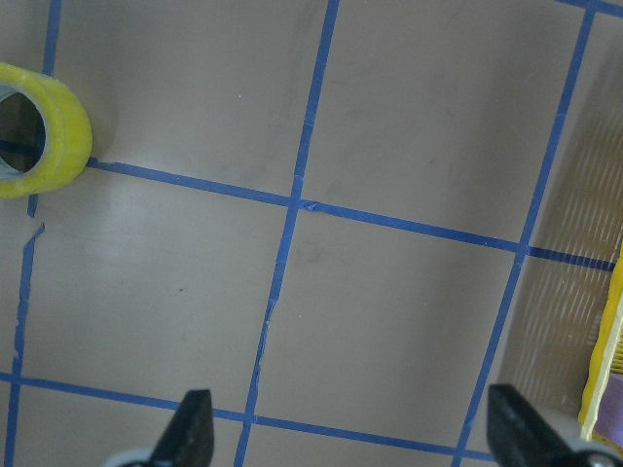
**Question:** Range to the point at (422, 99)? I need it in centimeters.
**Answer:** 43.0 centimeters.

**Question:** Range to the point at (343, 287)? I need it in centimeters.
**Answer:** 46.3 centimeters.

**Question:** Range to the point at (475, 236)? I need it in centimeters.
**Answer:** 45.8 centimeters.

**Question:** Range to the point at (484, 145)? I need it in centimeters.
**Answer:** 44.0 centimeters.

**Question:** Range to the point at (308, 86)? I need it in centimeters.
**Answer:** 42.3 centimeters.

